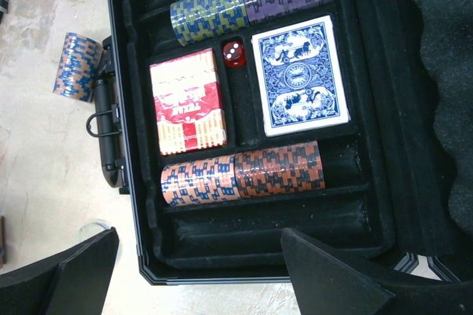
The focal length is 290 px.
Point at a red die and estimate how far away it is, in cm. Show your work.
Pixel: (232, 49)
Edges: (231, 41), (236, 66)
Apparent span = sqrt((236 - 231)^2 + (66 - 41)^2) = 25 px
Actual span: about 2.2 cm
Distance = focal length * actual span / apparent span = 290 * 2.2 / 25 = 25.5 cm
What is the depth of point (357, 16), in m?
0.210
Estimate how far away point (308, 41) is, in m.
0.236
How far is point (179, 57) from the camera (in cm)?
27.4
